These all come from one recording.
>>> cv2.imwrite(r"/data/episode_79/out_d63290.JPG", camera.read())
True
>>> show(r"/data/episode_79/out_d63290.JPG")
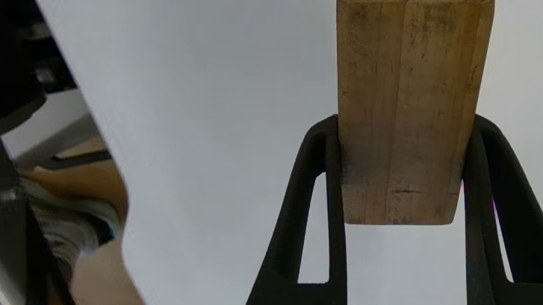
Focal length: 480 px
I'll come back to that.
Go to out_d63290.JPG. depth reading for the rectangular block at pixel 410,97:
0.11 metres
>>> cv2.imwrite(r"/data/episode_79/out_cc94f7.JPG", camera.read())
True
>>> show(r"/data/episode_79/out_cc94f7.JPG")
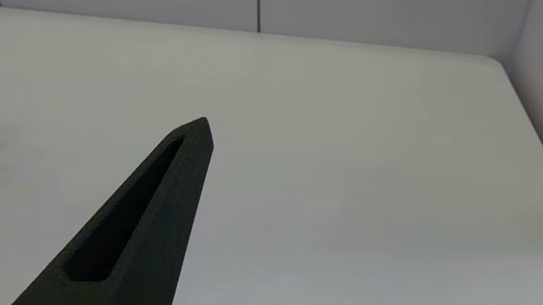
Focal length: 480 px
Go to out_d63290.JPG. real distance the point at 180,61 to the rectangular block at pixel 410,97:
0.19 metres
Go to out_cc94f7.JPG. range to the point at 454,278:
0.34 metres
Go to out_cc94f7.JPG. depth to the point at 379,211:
0.41 metres
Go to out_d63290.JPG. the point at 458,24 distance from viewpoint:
0.09 metres
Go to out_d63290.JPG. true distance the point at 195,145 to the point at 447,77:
0.21 metres
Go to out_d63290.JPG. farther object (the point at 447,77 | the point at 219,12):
the point at 219,12
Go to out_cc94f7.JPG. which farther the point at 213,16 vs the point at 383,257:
the point at 213,16
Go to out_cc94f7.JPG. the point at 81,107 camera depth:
0.55 metres
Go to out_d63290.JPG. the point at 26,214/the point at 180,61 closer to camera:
the point at 180,61
